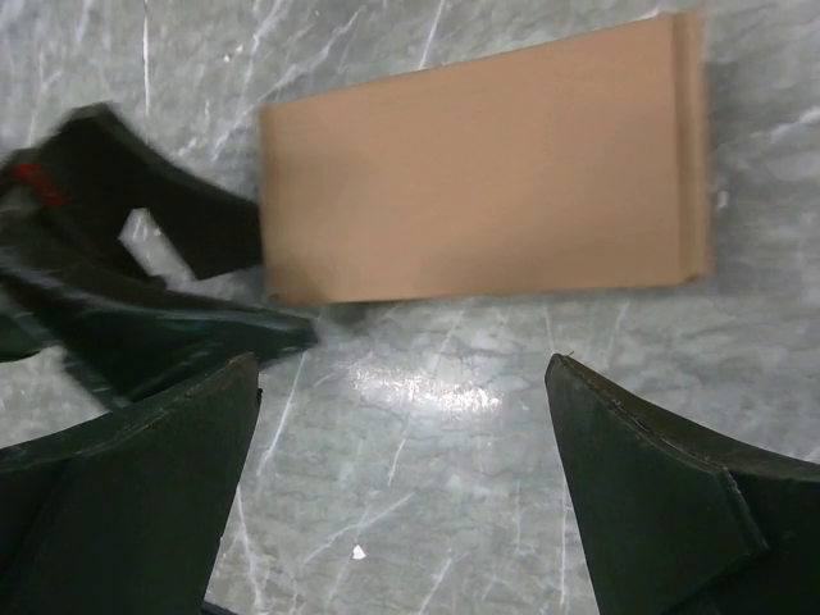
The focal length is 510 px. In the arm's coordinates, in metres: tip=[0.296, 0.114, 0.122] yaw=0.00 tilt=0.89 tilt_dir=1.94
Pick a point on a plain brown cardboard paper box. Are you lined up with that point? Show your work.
Plain brown cardboard paper box: pixel (542, 167)
Going straight down, the gripper lands at: (503, 329)
Error right in the picture ≈ 0.030 m
Error up in the picture ≈ 0.066 m
Picture right, in the arm's axes = (cos(yaw), sin(yaw)) = (cos(0.00), sin(0.00)) = (1.000, 0.000)
Picture up, in the arm's axes = (-sin(yaw), cos(yaw)) = (0.000, 1.000)
Move = error right × picture right + error up × picture up = 0.030 × (1.000, 0.000) + 0.066 × (0.000, 1.000) = (0.030, 0.066) m
New position = tip + move = (0.296, 0.114) + (0.030, 0.066) = (0.326, 0.180) m
Length of the move = √(0.030² + 0.066²) = 0.072 m
Lined up (within 0.02 m)? 0.072 ≥ 0.02, so no
